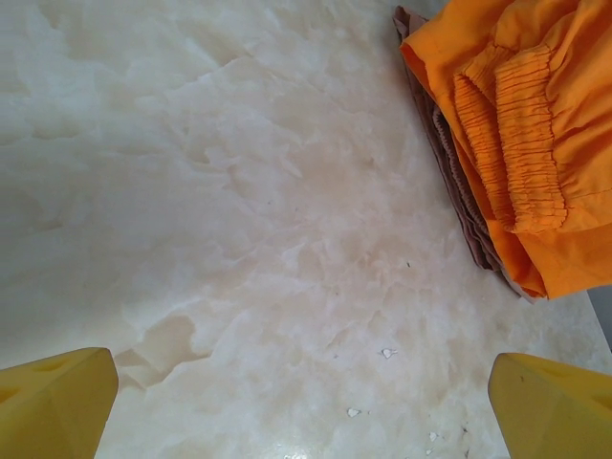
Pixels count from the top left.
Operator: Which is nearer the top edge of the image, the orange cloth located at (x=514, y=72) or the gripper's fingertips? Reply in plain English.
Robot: The orange cloth located at (x=514, y=72) is closer to the top edge than the gripper's fingertips.
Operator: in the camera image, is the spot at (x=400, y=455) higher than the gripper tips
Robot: No.
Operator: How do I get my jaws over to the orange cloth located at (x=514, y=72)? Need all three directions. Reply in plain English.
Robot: To get to the orange cloth located at (x=514, y=72): 17.4 cm to the right, 5.6 cm up and 26.4 cm forward.
